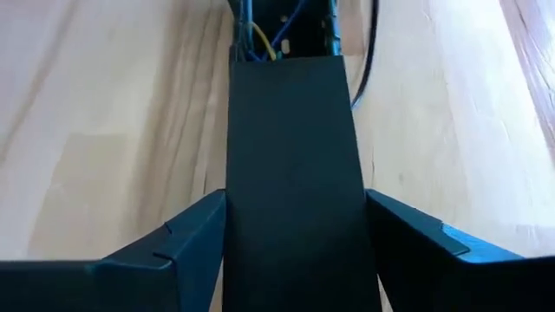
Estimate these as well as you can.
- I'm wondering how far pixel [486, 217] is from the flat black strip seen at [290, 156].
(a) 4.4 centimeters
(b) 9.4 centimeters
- b
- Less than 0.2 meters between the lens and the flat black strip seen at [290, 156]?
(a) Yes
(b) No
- a
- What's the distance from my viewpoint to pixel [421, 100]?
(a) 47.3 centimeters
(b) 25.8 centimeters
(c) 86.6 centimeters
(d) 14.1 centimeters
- d
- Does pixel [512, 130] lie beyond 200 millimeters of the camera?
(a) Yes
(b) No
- b
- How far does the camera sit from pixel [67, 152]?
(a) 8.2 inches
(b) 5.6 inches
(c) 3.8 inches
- b
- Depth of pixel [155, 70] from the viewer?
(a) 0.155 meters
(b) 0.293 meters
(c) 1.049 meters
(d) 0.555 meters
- a
